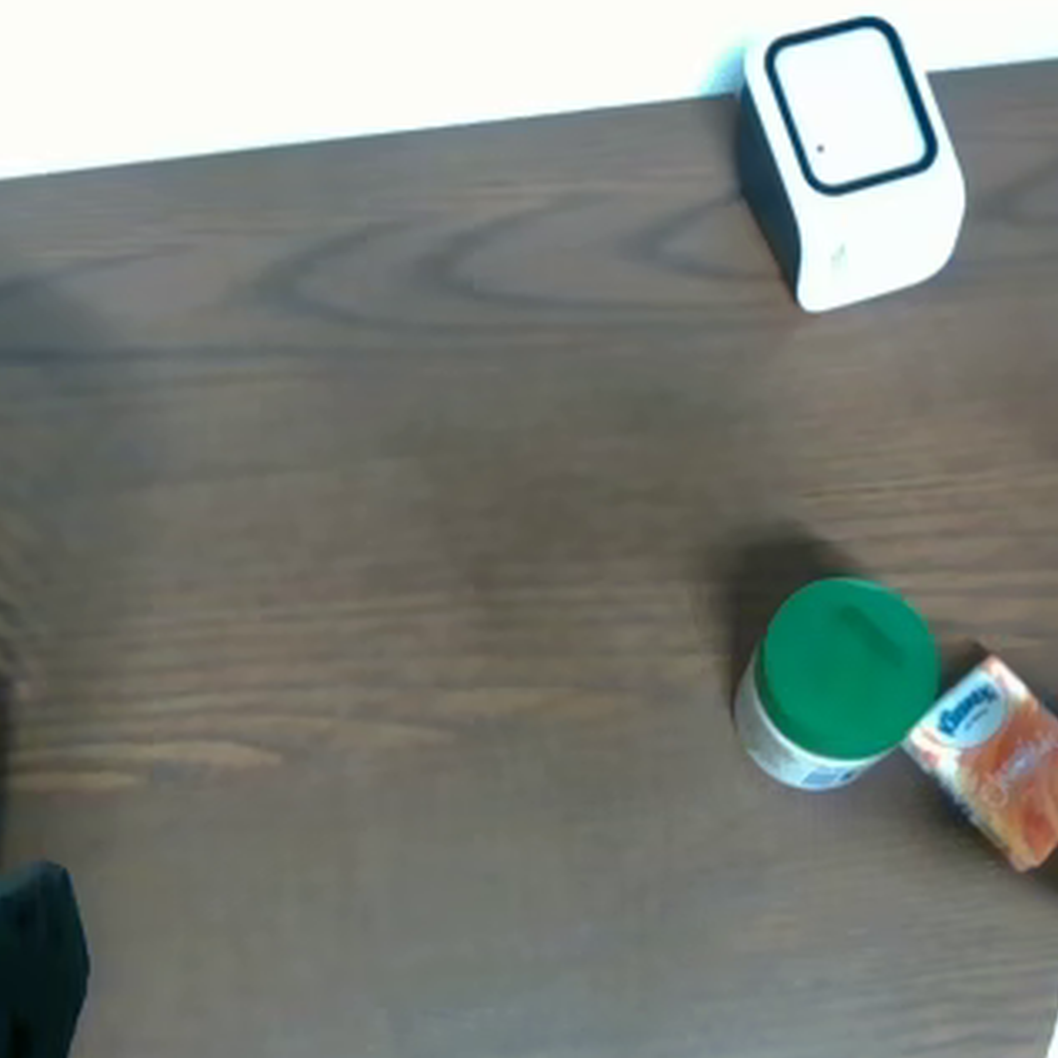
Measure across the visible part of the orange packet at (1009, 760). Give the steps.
Real size: about 5.4 cm
Opposite edges: (963, 807), (1053, 717)
Size in pixels = sqrt((1053 - 963)^2 + (807 - 717)^2) = 127 px
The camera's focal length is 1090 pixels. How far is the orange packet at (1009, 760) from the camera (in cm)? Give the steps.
Depth = focal length * real size / size in pixels = 1090 * 5.4 / 127 = 46.3 cm
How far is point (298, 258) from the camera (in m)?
0.584
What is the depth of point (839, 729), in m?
0.401
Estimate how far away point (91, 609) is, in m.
0.503
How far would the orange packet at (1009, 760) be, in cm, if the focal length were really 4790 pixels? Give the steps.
Depth = focal length * real size / size in pixels = 4790 * 5.4 / 127 = 203.7 cm
